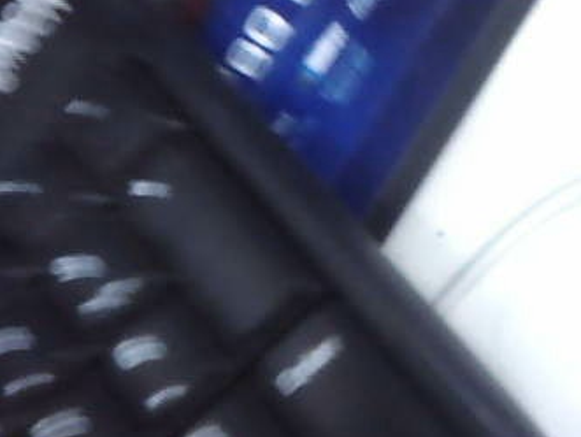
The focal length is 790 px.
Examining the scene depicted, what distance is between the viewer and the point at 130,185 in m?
0.140

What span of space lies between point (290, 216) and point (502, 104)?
0.186 feet

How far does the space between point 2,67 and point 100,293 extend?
0.050 m

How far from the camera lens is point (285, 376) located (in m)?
0.125

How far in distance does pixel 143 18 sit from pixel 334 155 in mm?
45

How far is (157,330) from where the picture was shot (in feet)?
0.440

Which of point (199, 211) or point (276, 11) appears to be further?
point (276, 11)

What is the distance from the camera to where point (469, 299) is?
0.153m

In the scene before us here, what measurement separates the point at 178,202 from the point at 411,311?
0.142 feet

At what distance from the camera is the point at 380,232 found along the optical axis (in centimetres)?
16.0

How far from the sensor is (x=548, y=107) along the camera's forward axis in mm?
155

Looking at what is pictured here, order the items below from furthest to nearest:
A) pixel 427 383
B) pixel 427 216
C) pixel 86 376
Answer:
pixel 427 216 > pixel 86 376 > pixel 427 383

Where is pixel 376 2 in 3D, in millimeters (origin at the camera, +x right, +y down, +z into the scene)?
(18, -45, 165)

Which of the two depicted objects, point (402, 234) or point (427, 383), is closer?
point (427, 383)

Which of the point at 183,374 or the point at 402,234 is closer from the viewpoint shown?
the point at 183,374

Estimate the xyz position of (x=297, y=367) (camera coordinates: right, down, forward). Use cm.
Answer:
(0.1, 2.3, 12.4)

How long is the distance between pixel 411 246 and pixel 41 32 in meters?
0.082

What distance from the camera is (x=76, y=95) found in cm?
14.8

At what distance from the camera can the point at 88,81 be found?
148 mm

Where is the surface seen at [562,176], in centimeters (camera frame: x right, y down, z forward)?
(5.3, -0.8, 15.1)

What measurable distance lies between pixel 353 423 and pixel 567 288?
0.172 ft

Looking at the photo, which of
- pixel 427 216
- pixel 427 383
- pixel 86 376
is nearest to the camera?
pixel 427 383

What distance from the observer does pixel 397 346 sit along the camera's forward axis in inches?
4.75
